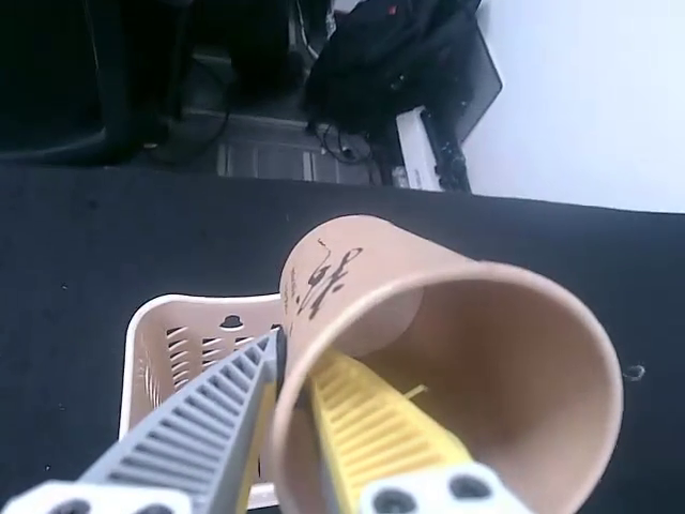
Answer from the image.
(1) How far does the spot at pixel 628,254 lie from the point of view of this shot (mm)? Number only.
Solution: 478
(2) How far back from the lens is the spot at pixel 206,103 (mm)? Number only.
Solution: 1274
(3) What's the z-distance of the spot at pixel 628,251 from the camera (mm)? Number only.
Solution: 480
(4) What is the depth value of the spot at pixel 64,276 (mm)? Number only.
Solution: 348
